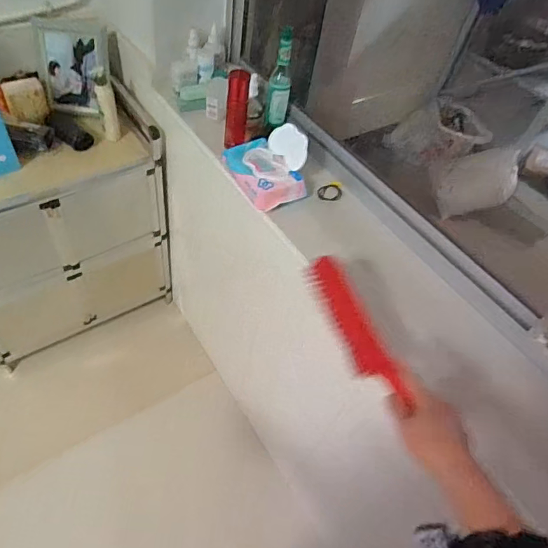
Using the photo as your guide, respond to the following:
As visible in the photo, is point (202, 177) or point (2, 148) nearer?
point (2, 148)

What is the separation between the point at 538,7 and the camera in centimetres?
211.6

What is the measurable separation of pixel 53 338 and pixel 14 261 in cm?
37.3

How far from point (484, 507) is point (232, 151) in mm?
750

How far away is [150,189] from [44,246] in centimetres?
34.2

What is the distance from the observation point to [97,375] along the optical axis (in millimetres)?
1526

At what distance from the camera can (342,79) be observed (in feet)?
6.819

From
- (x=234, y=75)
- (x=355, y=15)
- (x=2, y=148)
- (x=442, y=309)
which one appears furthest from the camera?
(x=355, y=15)

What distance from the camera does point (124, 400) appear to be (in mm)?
1543

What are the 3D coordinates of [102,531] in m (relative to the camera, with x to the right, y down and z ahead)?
(-0.484, 0.722, 1.232)

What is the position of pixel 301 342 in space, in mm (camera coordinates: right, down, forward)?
(72, 185, 1205)

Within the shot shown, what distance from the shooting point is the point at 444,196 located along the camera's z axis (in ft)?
7.972

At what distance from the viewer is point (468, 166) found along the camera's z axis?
2360 mm

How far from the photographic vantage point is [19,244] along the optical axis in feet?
3.823

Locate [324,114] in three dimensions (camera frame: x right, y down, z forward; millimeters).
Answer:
(250, -798, 2214)

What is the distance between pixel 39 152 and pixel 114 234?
1.046ft

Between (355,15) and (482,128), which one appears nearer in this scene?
(355,15)

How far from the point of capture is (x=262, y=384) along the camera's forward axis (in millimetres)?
1350

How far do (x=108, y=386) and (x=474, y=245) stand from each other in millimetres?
1994

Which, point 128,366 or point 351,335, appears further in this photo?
point 128,366

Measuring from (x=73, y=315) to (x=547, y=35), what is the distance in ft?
7.985

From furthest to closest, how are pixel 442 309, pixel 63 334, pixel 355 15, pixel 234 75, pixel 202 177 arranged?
pixel 355 15 → pixel 63 334 → pixel 202 177 → pixel 234 75 → pixel 442 309

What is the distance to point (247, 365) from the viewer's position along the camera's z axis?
4.562 feet
